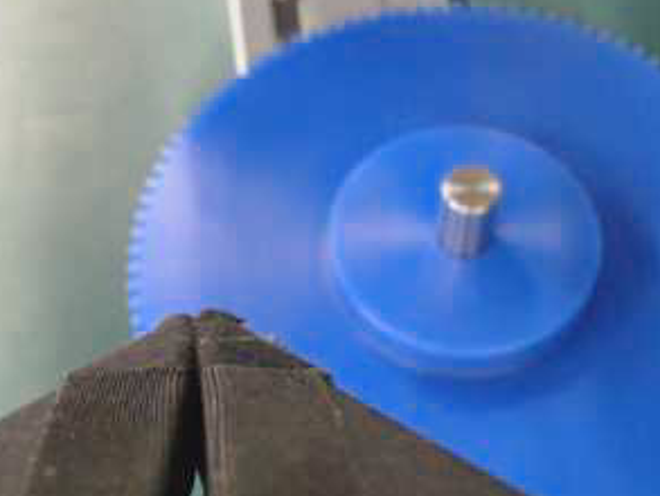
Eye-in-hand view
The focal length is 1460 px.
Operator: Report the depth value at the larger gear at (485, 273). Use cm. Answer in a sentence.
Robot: The distance between the camera and the larger gear at (485, 273) comes out to 32.1 cm.
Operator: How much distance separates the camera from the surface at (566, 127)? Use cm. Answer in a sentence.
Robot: From the lens, the surface at (566, 127) is about 35.3 cm away.
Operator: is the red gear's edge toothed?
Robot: It's toothed, but the gear is blue, not red.
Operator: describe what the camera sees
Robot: A dark gripper's closed fingertips are in front of a large blue toothed gear with a raised round hub and a metal shaft sticking out of it, over a greenish surface.
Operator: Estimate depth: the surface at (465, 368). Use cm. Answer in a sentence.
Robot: From the viewpoint of this photo, the surface at (465, 368) is 31.4 cm away.
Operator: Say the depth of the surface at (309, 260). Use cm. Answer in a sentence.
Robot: Looking through the camera, the surface at (309, 260) is about 33.4 cm away.
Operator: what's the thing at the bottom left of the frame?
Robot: It's the pair of dark, ridged gripper fingers.
